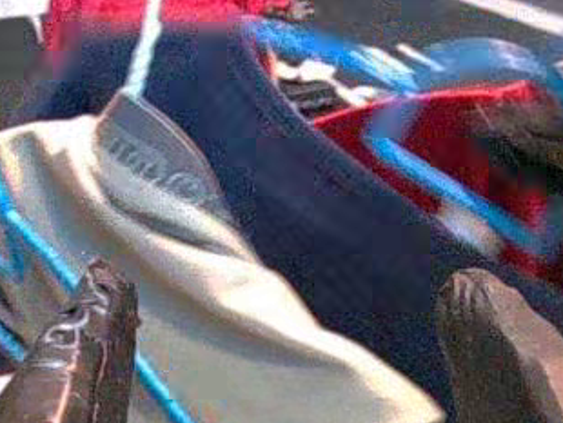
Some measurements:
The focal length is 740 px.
[INFO] the surface at (162, 209) observed depth: 24.1 cm
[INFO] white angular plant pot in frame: 0
[INFO] grey-green garment position in the image: (217, 336)
[INFO] navy garment visible: 1
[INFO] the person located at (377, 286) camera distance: not visible
